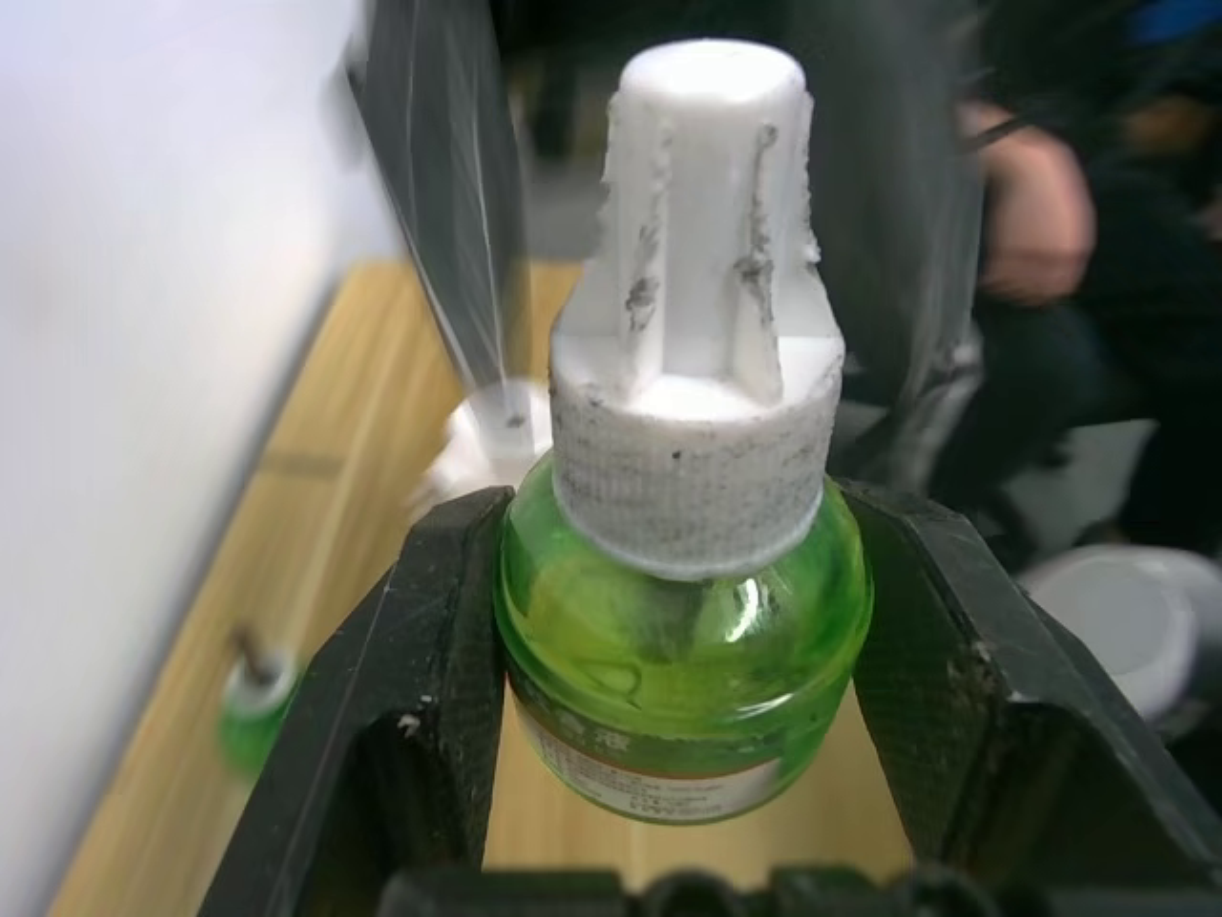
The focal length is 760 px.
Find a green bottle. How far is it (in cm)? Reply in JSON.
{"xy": [680, 631], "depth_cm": 6.7}
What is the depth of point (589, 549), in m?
0.07
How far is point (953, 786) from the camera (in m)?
0.06
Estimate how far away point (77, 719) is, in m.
0.28
